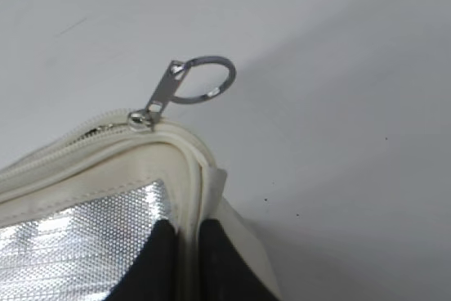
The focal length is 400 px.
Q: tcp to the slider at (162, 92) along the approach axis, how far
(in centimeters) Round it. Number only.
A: 19
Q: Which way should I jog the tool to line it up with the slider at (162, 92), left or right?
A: left
